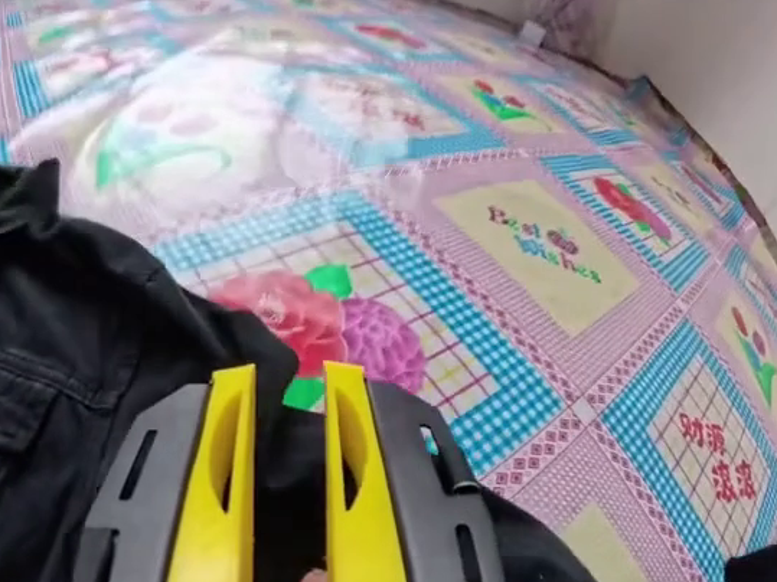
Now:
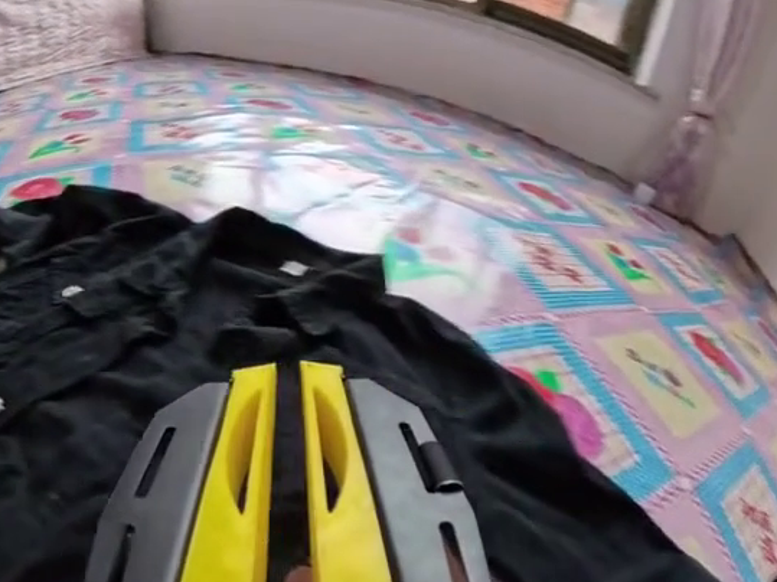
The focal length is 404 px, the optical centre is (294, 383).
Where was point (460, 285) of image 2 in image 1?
[209, 165]
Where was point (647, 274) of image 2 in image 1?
[531, 113]
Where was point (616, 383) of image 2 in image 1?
[464, 265]
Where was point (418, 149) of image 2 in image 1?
[223, 11]
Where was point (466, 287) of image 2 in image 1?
[217, 165]
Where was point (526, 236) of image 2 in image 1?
[345, 82]
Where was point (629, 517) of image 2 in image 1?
hidden
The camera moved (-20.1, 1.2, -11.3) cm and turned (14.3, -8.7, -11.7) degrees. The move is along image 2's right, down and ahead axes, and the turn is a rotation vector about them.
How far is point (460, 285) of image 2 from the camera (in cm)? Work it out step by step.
In image 1: (209, 165)
Lens distortion: too large to triangulate
Depth by eye ~ 47.7 cm
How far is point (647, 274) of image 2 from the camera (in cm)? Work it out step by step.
In image 1: (531, 113)
Lens distortion: too large to triangulate
Depth by eye ~ 62.7 cm
